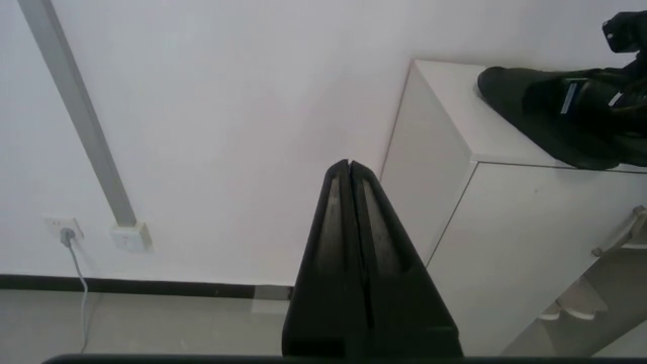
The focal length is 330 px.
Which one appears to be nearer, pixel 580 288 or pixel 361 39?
pixel 361 39

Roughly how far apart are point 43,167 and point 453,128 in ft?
2.348

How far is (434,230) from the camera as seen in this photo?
380 millimetres

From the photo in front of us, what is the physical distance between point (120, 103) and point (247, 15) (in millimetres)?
257

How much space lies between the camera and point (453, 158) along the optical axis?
0.338 metres

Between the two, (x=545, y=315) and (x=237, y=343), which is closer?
(x=545, y=315)

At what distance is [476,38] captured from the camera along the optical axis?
19.12 inches

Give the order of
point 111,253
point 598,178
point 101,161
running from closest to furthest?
point 598,178
point 101,161
point 111,253

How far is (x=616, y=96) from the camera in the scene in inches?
12.14

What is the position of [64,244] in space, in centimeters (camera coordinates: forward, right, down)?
(73.5, -57.3, 13.2)

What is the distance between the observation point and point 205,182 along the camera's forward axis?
0.643 meters

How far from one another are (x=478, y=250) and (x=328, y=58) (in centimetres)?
33.9

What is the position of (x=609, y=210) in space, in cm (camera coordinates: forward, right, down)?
(35.7, 31.6, 2.8)

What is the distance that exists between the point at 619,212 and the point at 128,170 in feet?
2.431

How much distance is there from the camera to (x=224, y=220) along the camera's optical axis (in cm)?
71.3

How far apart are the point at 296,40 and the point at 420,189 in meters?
0.276

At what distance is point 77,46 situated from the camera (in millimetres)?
481

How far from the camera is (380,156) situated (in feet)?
1.995

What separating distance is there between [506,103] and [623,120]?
0.327 feet

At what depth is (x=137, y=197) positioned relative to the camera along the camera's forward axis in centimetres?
66.5

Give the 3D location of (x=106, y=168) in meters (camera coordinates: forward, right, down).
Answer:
(0.602, -0.391, -0.031)

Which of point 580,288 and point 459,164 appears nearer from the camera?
point 459,164

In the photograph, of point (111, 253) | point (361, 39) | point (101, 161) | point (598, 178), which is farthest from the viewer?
point (111, 253)
